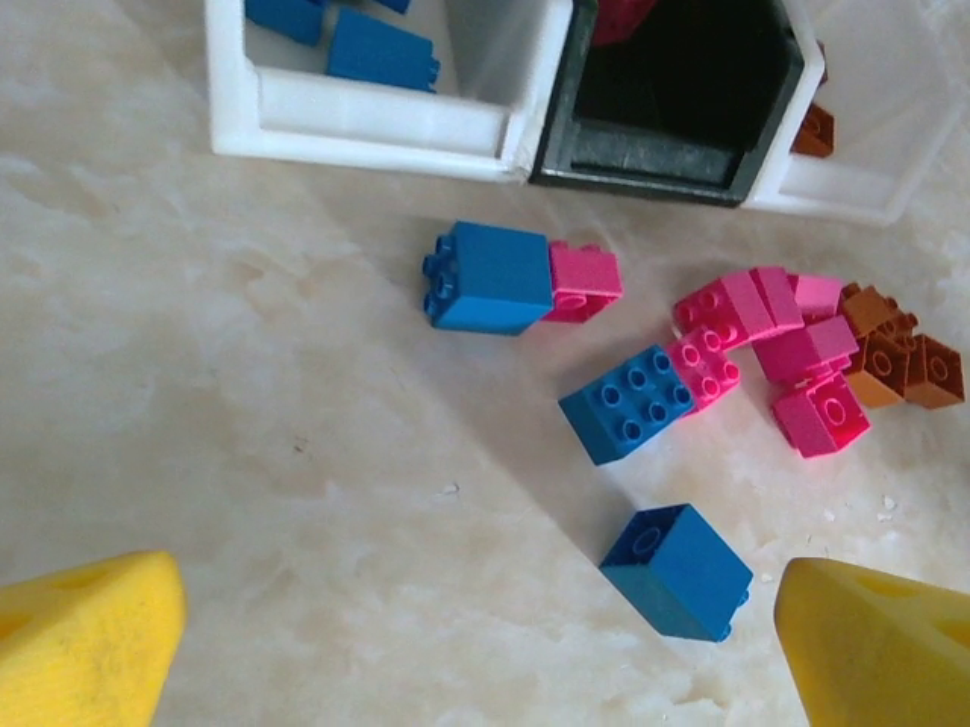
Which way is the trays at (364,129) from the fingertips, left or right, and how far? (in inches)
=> left 1.6
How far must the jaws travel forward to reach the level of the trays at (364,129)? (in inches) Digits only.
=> 6.3
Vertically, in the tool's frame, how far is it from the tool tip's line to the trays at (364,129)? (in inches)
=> up 2.2
